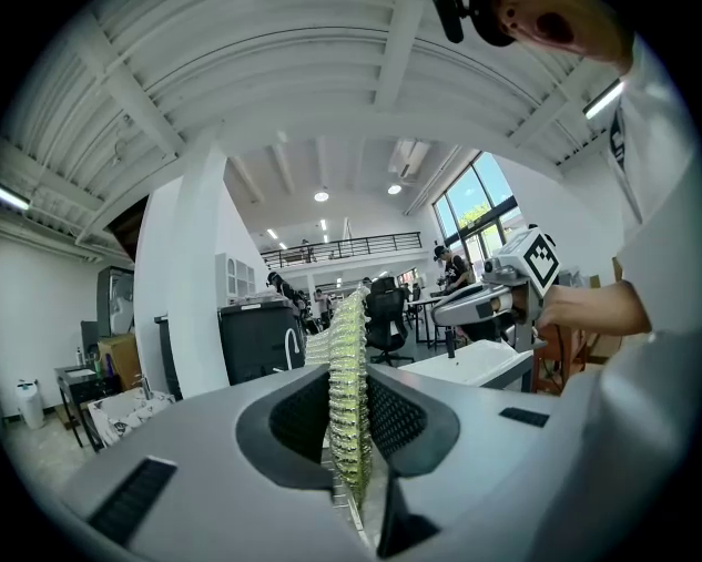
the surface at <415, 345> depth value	2.5 metres.
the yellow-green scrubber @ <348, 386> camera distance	0.1 metres.
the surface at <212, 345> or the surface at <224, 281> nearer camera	The surface at <212, 345>.
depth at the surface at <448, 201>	5.3 metres.
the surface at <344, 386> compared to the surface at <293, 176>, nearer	The surface at <344, 386>.
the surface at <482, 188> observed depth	3.8 metres.
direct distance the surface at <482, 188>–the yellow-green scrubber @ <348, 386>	6.0 metres.
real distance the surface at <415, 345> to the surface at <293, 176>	6.2 metres.
